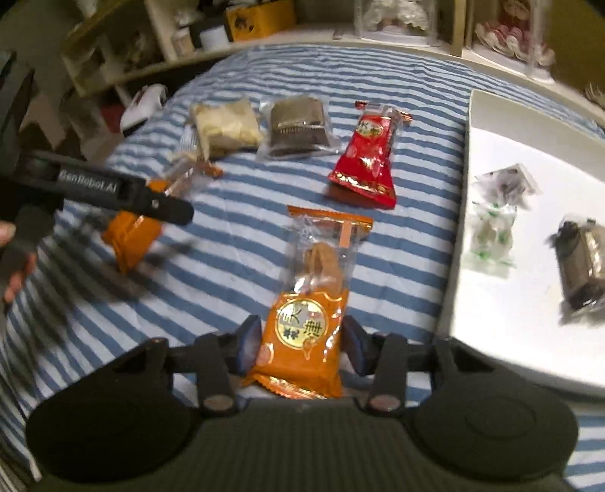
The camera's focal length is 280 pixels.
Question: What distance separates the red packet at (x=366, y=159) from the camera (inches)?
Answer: 8.5 in.

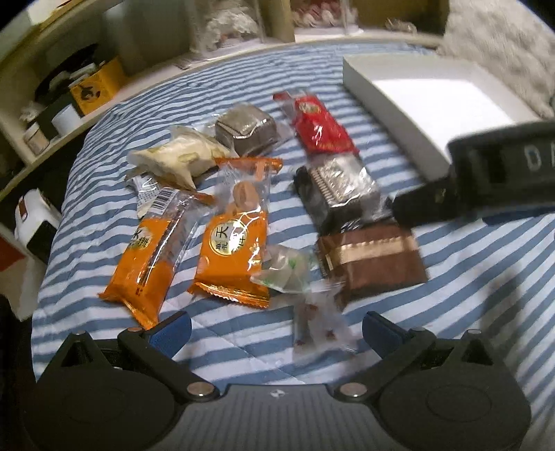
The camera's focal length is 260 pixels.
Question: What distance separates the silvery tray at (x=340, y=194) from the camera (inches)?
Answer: 7.8 in.

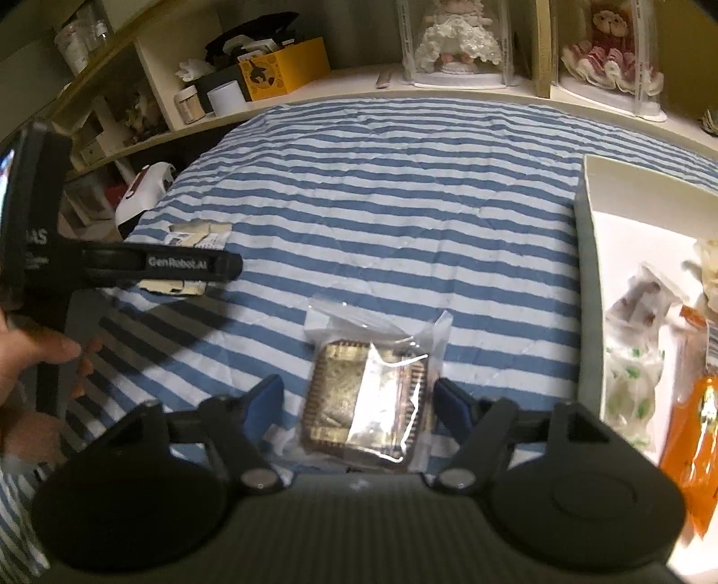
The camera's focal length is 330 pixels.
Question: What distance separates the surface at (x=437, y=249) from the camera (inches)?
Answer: 8.6 in.

